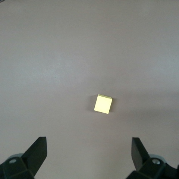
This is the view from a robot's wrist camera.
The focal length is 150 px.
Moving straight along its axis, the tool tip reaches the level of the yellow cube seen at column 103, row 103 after 41.9 cm.
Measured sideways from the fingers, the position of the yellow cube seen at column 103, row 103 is 3.0 cm right.
